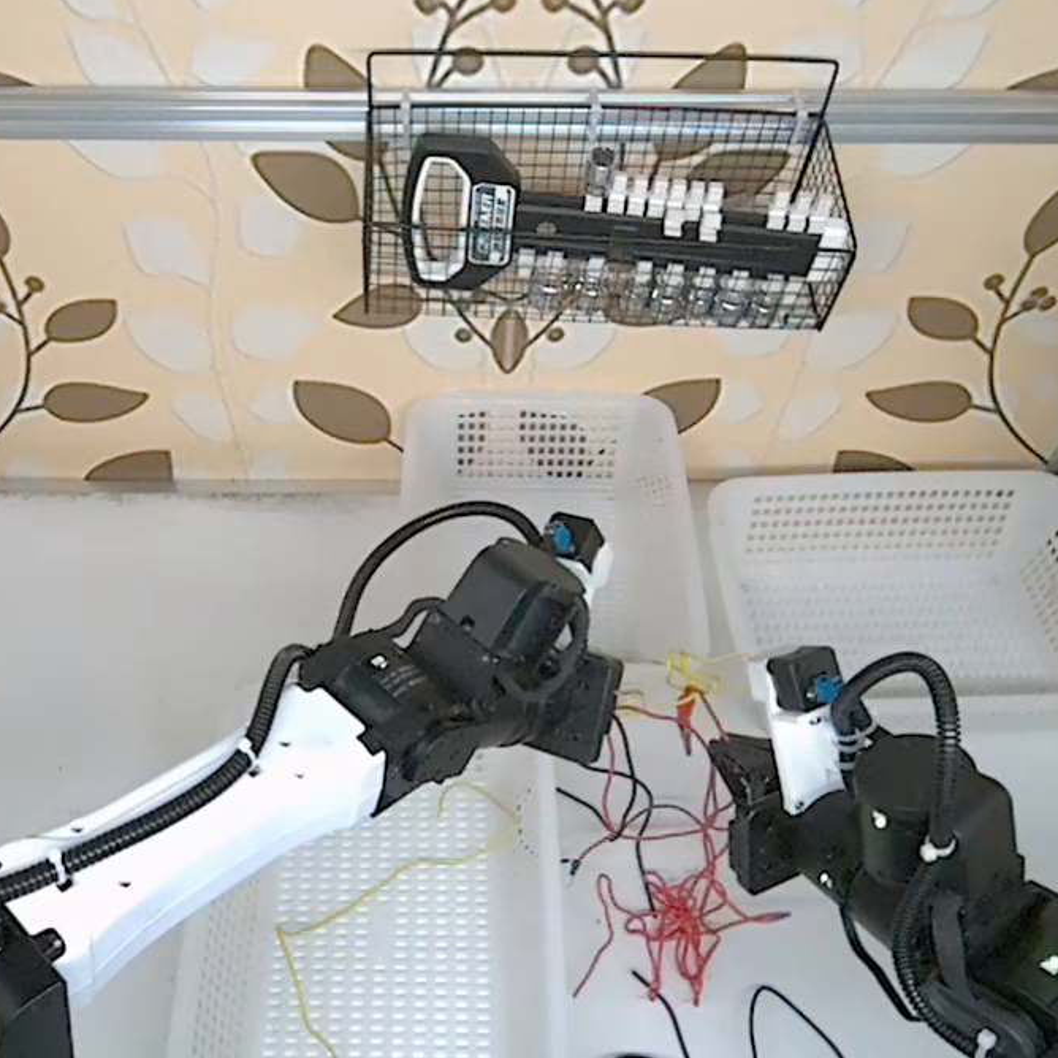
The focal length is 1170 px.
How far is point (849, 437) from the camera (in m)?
1.20
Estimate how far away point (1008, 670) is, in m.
1.07
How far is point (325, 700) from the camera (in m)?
0.56
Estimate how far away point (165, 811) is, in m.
0.50
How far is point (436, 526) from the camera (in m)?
0.76
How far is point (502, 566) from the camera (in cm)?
60.5
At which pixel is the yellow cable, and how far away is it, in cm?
(485, 851), 94.9 cm
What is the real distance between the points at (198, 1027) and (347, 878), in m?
0.20
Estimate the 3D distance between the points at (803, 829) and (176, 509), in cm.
77.2
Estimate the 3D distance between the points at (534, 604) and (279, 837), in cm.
18.3
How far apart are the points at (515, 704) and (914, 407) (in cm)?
74.0
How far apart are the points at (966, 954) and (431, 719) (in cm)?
28.3
